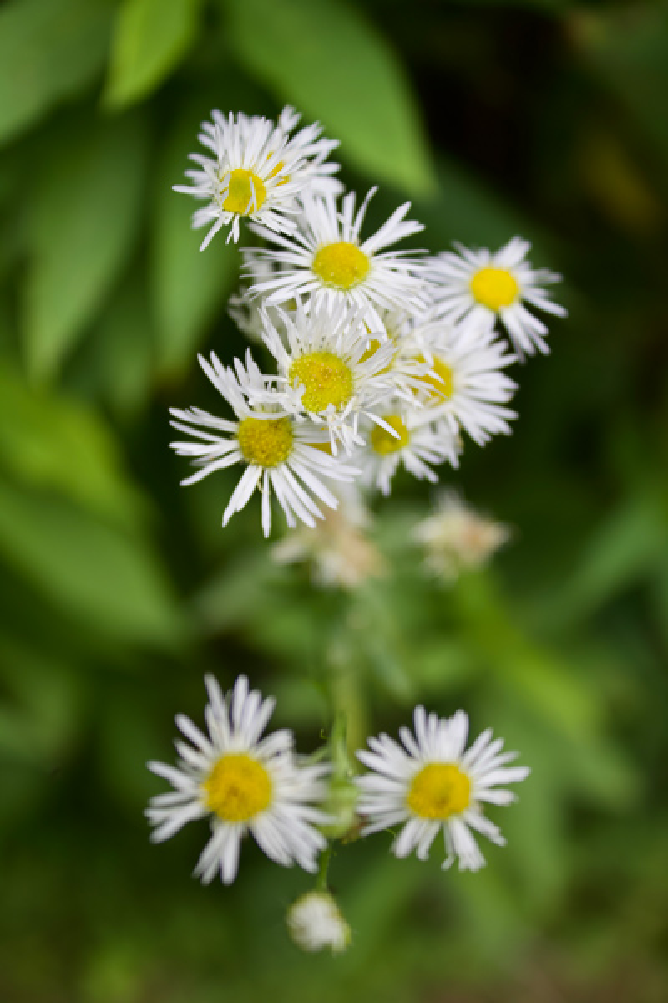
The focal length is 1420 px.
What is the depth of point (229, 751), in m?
0.120
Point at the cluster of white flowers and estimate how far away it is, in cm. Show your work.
Pixel: (341, 448)
Edge pixels: (334, 141), (334, 950)
Apparent span = 950 − 141 = 809 px
Real span ≈ 6.8 cm
Distance = focal length × real span / apparent span = 1420 × 6.8 / 809 = 11.9 cm
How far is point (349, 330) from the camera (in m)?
0.110
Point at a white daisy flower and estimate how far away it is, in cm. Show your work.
Pixel: (241, 786)
Edge pixels: (206, 677), (286, 866)
Apparent span = √((286 − 206)² + (866 − 677)²) = 205 px
Real span ≈ 1.7 cm
Distance = focal length × real span / apparent span = 1420 × 1.7 / 205 = 11.8 cm
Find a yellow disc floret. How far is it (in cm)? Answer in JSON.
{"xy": [237, 788], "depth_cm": 11.8}
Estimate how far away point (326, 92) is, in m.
0.171
